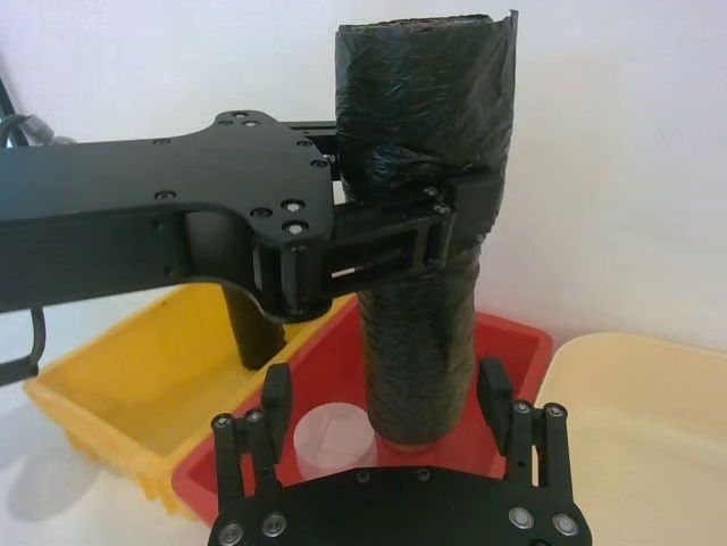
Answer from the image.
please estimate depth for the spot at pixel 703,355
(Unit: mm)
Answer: Around 319 millimetres.
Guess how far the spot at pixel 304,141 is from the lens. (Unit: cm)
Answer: Around 14.1 centimetres.
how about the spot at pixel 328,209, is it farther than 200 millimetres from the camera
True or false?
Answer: False.
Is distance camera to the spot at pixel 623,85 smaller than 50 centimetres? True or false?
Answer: True.
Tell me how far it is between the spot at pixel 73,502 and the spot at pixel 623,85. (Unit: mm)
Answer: Around 489 millimetres.
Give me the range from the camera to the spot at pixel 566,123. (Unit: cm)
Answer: Around 31.1 centimetres.
